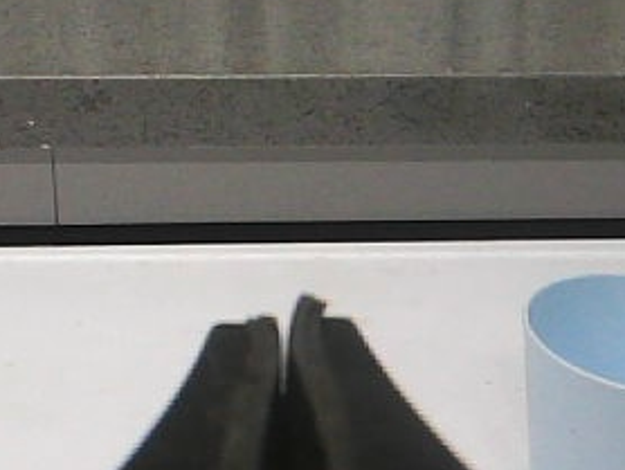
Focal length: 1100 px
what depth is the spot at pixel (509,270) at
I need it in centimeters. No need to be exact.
58
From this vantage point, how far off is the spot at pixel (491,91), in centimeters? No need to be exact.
57
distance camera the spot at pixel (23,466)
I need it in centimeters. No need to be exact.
43
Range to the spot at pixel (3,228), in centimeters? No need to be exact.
60
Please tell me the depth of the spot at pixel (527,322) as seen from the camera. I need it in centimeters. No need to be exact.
38
